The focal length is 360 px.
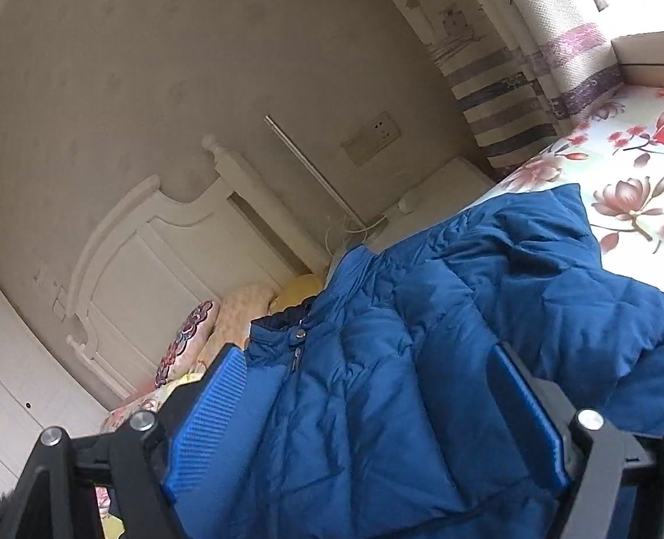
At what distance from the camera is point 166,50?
3.027 feet

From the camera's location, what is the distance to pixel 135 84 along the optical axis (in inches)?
38.71

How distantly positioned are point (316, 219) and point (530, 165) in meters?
0.829

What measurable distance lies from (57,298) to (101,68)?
1.208 metres

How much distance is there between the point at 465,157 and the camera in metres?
0.945

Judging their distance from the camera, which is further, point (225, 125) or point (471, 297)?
point (225, 125)

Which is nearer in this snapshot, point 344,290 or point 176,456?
point 176,456

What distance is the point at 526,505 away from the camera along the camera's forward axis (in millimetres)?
90

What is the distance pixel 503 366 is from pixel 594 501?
0.178 ft

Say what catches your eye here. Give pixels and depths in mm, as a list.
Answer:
- blue quilted puffer jacket (425, 364): 190 mm
- white headboard (135, 243): 1216 mm
- striped curtain (519, 104): 587 mm

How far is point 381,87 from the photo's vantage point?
0.917m

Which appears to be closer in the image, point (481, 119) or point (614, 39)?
point (614, 39)

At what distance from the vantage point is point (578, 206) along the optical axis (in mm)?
197

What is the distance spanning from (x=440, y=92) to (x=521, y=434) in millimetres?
1023

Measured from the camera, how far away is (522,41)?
29.9cm

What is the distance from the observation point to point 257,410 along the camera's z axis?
0.824 ft

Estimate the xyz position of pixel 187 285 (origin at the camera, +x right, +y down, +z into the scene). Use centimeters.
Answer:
(-53.9, 6.2, 126.7)

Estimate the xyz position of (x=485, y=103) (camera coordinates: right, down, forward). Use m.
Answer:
(0.310, -0.340, 0.631)
